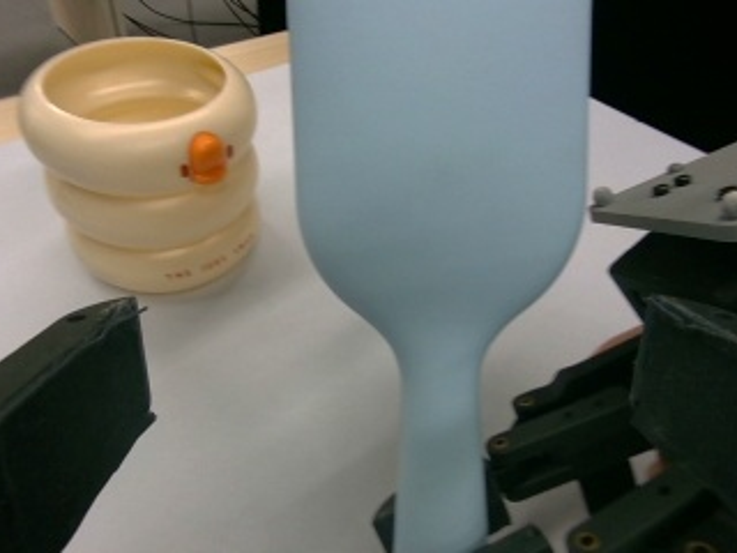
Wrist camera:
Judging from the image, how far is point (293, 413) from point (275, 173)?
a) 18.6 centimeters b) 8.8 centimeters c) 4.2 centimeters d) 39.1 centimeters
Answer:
a
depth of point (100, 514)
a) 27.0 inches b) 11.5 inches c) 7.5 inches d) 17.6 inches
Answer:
c
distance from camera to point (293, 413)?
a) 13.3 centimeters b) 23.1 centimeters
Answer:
b
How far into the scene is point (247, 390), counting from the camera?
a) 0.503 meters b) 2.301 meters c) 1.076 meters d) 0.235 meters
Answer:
d
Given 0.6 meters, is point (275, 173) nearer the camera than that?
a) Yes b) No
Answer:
a
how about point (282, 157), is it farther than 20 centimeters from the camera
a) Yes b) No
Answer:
a
